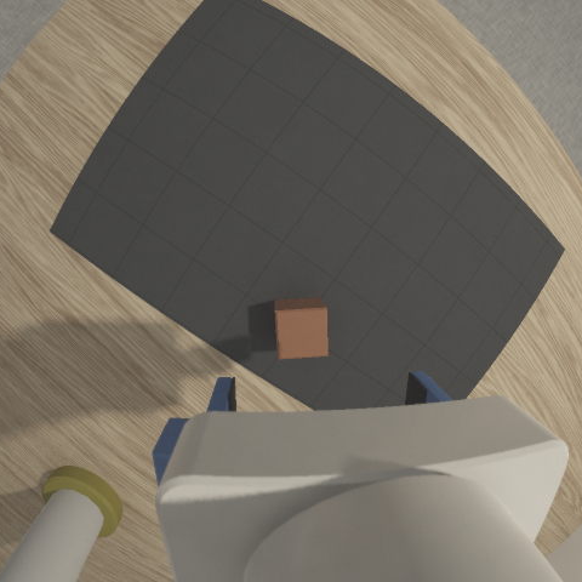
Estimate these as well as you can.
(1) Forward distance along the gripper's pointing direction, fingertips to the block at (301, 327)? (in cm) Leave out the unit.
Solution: 10.0
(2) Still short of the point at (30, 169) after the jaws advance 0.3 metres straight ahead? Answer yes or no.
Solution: no
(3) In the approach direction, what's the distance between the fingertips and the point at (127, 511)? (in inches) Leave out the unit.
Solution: 5.7
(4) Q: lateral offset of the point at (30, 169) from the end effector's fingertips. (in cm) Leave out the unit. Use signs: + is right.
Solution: -22.7
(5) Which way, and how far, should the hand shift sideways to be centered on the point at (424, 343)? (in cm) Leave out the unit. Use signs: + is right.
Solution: 10.6
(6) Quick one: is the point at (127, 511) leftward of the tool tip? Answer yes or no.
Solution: yes
